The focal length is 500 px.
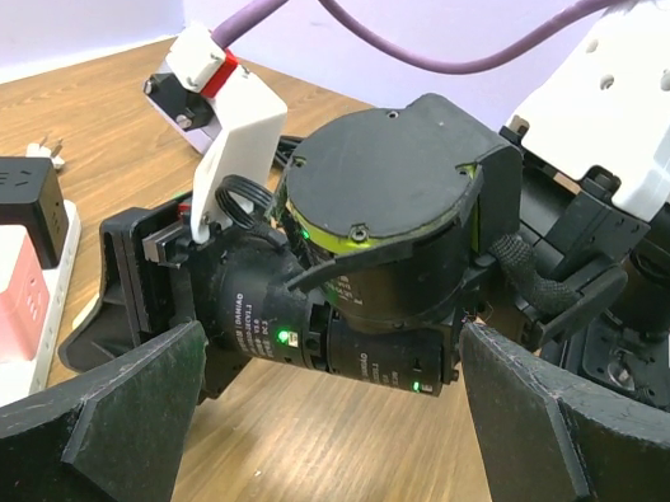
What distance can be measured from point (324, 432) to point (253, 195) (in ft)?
0.584

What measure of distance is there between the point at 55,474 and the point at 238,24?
16.9 cm

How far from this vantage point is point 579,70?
202 mm

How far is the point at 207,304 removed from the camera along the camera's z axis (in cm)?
21.9

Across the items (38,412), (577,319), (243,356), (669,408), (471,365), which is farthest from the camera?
(669,408)

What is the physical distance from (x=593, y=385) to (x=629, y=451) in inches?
1.35

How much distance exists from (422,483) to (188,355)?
22.6 cm

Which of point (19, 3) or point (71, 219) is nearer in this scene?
point (71, 219)

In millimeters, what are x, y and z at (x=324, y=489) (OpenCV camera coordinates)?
(-6, 145, 294)

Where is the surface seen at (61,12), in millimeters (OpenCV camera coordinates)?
(-371, -324, 700)

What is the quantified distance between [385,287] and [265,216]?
0.322 feet

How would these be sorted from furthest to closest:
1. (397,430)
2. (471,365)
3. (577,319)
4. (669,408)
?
(669,408) → (397,430) → (577,319) → (471,365)

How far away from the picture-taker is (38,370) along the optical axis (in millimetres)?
310

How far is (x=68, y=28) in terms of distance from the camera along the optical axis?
2.349 feet

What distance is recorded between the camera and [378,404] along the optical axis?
1.139 feet

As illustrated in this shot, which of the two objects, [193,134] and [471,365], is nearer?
[471,365]

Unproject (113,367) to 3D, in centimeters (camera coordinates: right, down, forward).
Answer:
(-4.7, 2.5, 10.5)

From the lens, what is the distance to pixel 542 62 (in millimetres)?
651

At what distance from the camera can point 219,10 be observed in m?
0.852

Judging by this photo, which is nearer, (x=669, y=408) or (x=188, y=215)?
(x=188, y=215)

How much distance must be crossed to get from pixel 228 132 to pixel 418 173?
3.53 inches

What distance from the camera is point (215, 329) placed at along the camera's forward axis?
0.225 meters

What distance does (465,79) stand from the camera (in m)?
0.707
